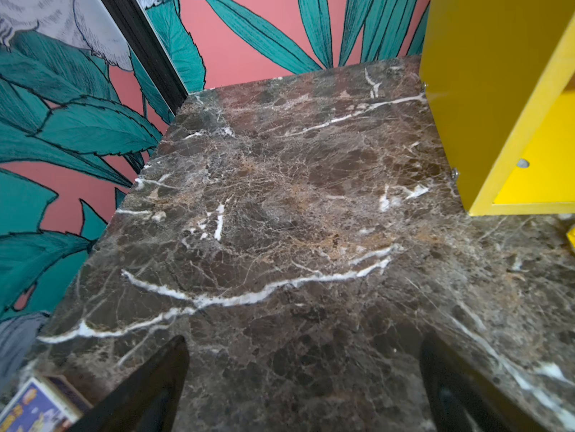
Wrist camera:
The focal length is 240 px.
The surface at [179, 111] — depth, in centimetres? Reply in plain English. The range from the camera to the surface at [179, 111] is 37.4 cm.
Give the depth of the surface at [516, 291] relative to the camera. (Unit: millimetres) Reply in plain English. The distance from the camera to the surface at [516, 291] is 138 mm.
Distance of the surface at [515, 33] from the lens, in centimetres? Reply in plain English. In this image, the depth of the surface at [515, 33] is roughly 10.6 cm.
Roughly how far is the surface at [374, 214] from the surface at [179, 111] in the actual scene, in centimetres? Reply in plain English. A straight line from the surface at [374, 214] to the surface at [179, 111] would be 33.0 cm long.
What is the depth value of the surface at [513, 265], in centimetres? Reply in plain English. In camera coordinates, the surface at [513, 265] has a depth of 14.6 cm.
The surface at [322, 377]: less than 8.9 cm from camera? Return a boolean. False
